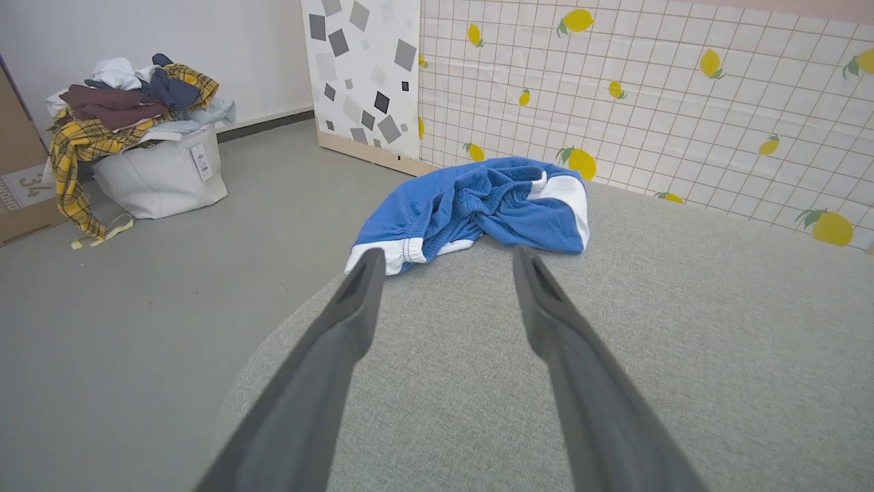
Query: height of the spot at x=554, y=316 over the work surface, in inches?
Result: About 6.0 inches.
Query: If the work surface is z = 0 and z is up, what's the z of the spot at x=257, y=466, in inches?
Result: About 6.2 inches.
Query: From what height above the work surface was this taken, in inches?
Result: About 8.5 inches.
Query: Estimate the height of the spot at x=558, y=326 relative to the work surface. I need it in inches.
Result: About 6.0 inches.
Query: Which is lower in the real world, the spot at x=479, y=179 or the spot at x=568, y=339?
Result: The spot at x=479, y=179.
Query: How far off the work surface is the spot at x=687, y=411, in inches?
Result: About 0.0 inches.
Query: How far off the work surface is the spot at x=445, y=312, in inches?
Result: About 0.0 inches.
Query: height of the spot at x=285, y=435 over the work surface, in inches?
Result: About 6.1 inches.
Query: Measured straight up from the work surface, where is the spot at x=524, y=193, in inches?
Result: About 1.5 inches.
